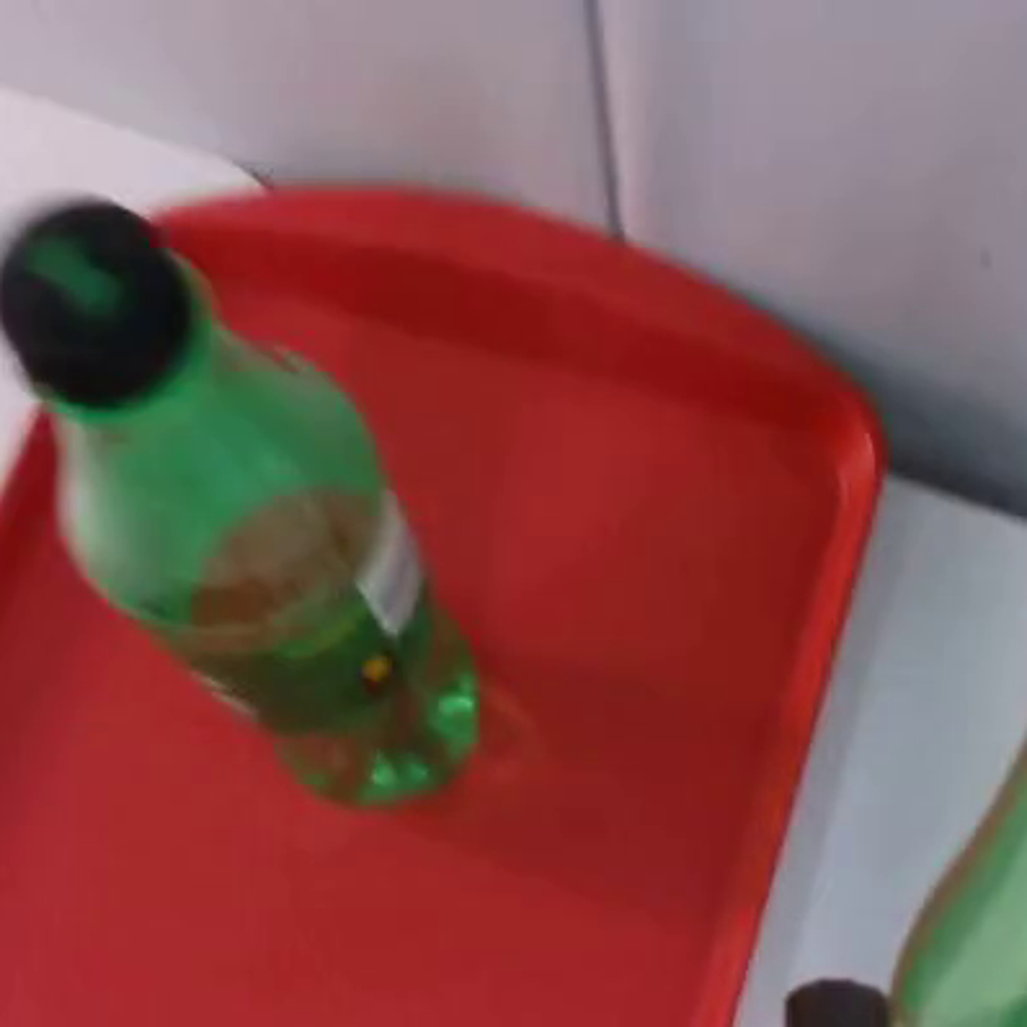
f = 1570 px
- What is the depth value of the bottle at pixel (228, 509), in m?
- 0.300m.
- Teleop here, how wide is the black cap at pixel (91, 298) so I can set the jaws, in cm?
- 3.0cm.
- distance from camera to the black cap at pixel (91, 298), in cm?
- 25.8cm.
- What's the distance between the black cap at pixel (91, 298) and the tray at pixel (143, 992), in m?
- 0.257m.
